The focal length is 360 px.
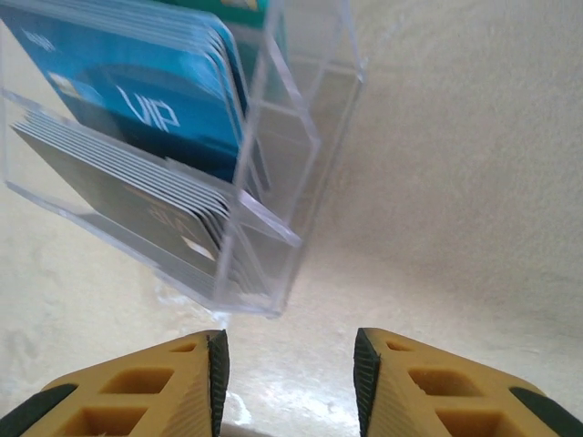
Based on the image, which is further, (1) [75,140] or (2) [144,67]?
(1) [75,140]

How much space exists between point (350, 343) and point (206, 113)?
0.299 ft

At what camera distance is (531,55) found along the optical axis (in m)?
0.10

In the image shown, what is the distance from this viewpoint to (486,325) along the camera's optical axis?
10.9cm

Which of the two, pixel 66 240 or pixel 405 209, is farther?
pixel 66 240

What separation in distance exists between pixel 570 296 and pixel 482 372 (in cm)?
5.3

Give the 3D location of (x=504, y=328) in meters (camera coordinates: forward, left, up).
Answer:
(0.107, -0.064, -0.034)

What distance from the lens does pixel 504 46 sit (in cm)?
10.4

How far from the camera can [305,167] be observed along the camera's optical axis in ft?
0.43

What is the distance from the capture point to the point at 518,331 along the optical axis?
10.5 cm

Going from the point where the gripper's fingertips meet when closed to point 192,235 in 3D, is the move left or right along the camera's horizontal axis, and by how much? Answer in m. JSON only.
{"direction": "left", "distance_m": 0.027}

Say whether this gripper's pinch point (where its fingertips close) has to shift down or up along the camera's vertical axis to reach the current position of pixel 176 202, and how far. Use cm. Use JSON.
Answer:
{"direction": "up", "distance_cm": 3.7}

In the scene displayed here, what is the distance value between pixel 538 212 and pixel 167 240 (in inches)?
4.40

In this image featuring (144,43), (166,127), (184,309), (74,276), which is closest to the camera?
(144,43)

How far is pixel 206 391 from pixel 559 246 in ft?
0.33

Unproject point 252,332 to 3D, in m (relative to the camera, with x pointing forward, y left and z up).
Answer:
(0.144, 0.015, -0.047)

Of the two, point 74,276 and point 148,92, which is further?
point 74,276

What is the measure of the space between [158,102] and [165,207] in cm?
2.8

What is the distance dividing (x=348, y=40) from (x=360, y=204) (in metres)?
0.06

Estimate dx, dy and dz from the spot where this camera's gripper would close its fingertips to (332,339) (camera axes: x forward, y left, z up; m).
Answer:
(0.036, -0.015, -0.011)

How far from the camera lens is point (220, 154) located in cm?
9.7

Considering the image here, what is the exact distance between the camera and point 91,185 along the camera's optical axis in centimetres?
11.8

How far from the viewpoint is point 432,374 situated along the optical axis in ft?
0.23

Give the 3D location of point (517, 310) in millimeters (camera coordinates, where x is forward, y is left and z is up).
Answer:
(105, -68, -28)

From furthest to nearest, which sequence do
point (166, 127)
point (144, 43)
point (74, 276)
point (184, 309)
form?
point (74, 276), point (184, 309), point (166, 127), point (144, 43)

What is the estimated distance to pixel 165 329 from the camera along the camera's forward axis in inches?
6.43

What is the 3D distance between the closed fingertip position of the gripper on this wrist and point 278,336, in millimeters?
47
